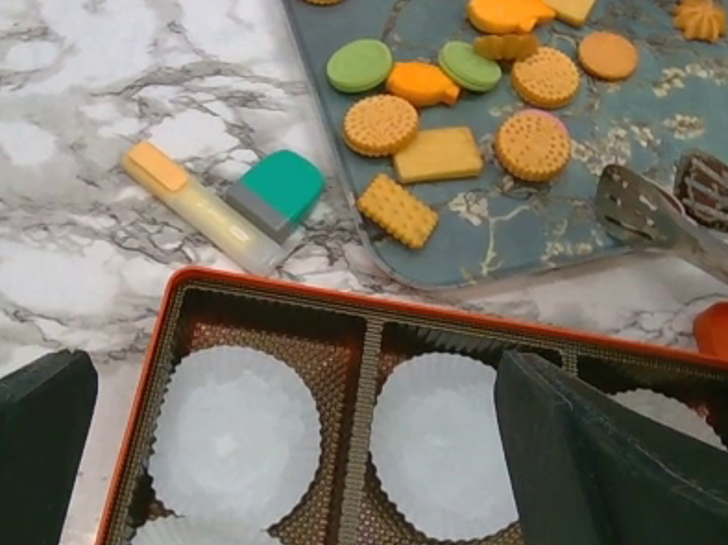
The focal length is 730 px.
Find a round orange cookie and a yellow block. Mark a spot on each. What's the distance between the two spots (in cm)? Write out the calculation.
Round orange cookie: pixel (531, 145), depth ≈ 46.5 cm
Yellow block: pixel (571, 2), depth ≈ 53.6 cm
Offset in the image plane ≈ 13.0 cm
Depth offset = 53.6 - 46.5 = 7.1 cm
Straight-line distance = √(offset in the image plane² + depth offset²) = √(13.0² + 7.1²) = 14.8 cm
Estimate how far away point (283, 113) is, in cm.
48.6
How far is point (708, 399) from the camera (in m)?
0.40
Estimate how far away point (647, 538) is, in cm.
8.2
